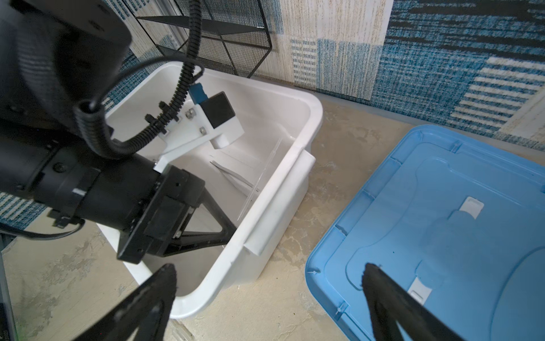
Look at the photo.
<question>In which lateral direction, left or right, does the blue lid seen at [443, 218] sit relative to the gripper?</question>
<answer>Right for the blue lid seen at [443, 218].</answer>
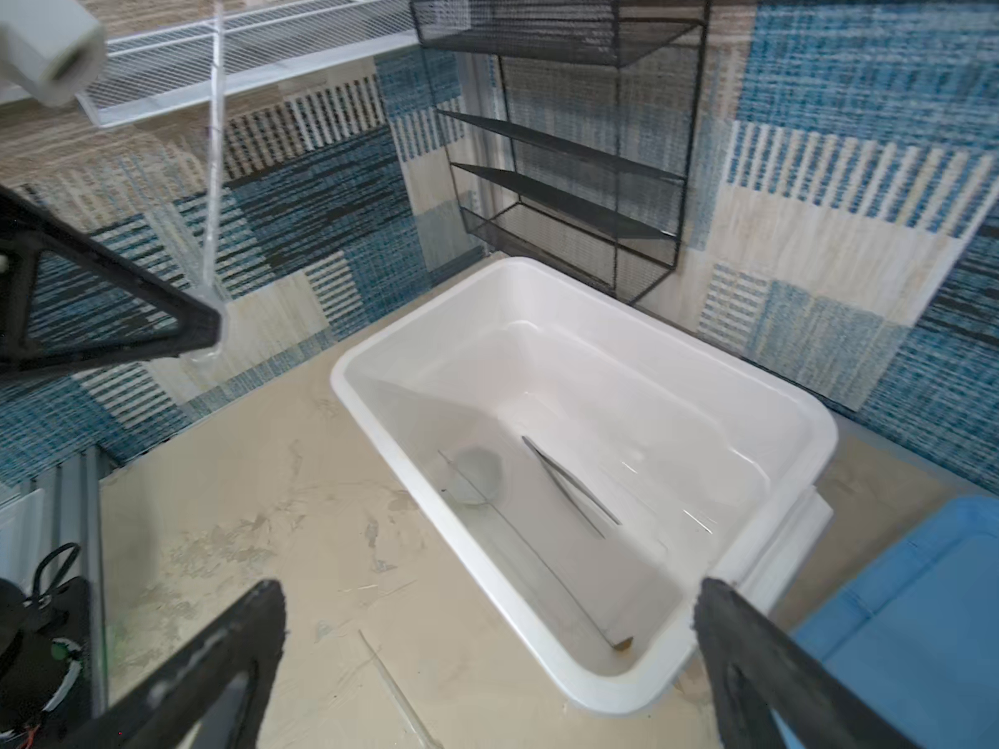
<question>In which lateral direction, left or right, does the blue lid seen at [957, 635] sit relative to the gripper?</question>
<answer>Right for the blue lid seen at [957, 635].</answer>
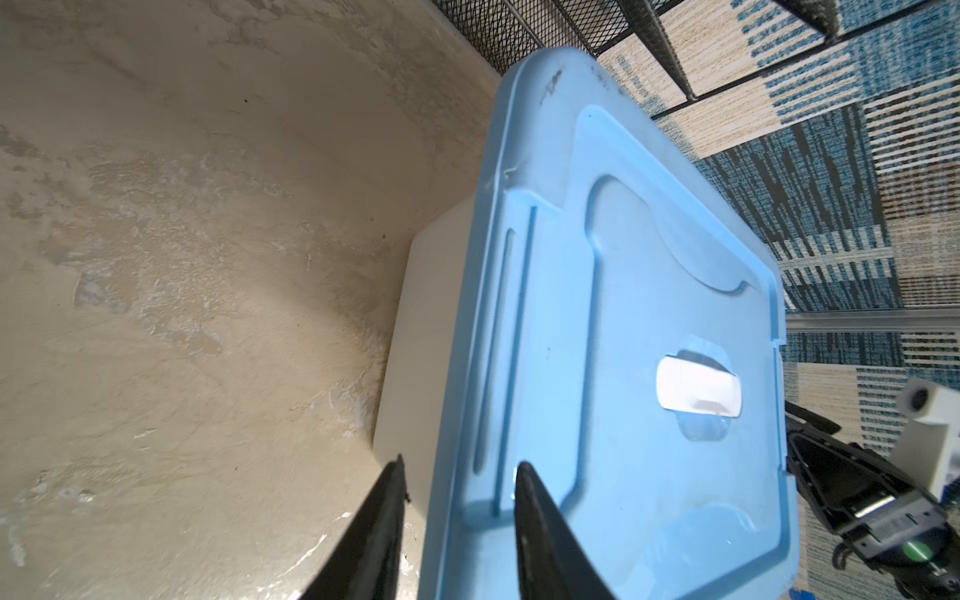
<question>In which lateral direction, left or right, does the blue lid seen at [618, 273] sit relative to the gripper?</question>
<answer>Right for the blue lid seen at [618, 273].</answer>
